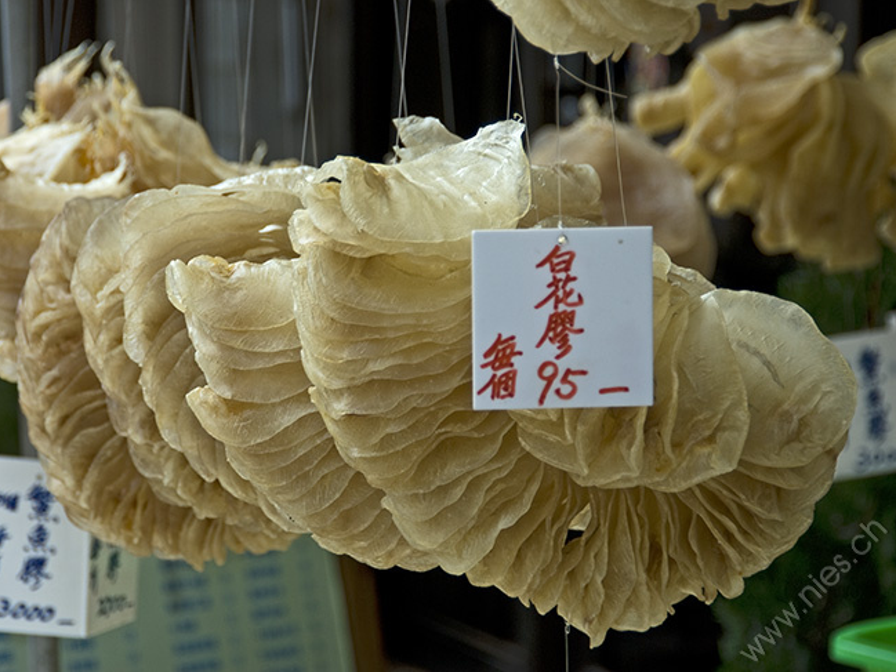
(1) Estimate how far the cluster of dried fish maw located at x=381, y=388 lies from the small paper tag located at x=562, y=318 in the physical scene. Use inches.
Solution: 3.4 inches
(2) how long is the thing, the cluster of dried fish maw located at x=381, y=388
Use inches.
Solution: 14.9 inches
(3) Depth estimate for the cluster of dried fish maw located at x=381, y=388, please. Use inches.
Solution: 35.9 inches
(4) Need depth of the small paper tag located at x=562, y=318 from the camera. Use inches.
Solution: 35.3 inches
